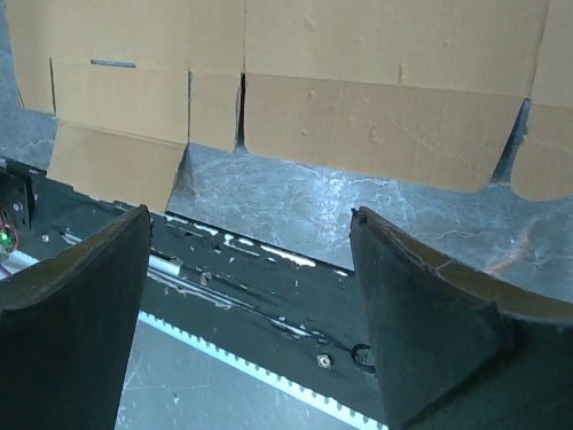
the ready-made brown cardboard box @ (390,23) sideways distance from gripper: 8.5 cm right
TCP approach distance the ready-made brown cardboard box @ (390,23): 15.9 cm
